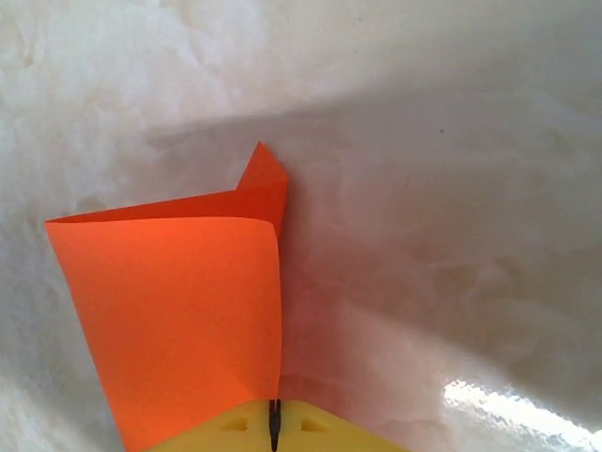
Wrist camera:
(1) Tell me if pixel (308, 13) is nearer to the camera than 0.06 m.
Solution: no
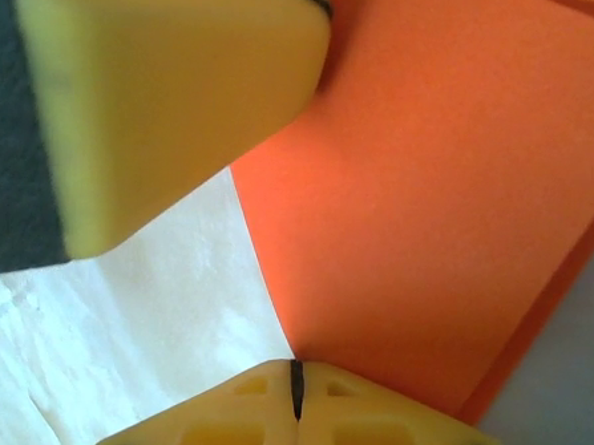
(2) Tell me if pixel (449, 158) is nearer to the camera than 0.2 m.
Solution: yes
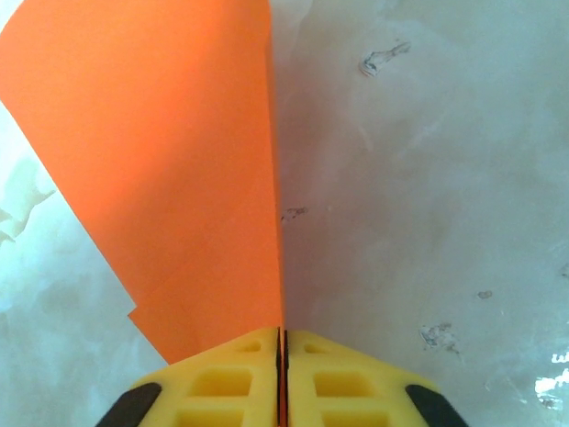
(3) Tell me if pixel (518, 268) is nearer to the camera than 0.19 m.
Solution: yes
